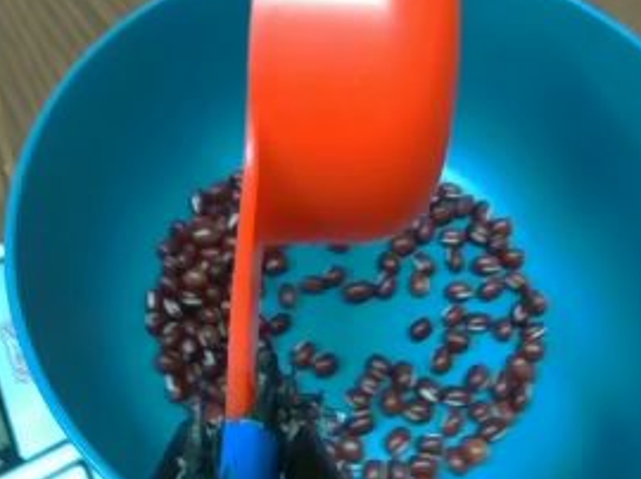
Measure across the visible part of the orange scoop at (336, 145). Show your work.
Real span ≈ 2.7 cm
Edges: (247, 139), (444, 153)
Span in pixels = √((444 - 247)² + (153 - 139)²) = 197 px
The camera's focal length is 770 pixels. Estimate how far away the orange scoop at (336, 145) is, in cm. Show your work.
Depth = focal length × real span / span in pixels = 770 × 2.7 / 197 = 10.6 cm
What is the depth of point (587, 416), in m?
0.193
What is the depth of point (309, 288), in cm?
22.6
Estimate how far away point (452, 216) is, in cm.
23.8
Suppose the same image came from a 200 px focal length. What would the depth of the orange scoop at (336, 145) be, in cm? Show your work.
Depth = focal length × real span / span in pixels = 200 × 2.7 / 197 = 2.7 cm
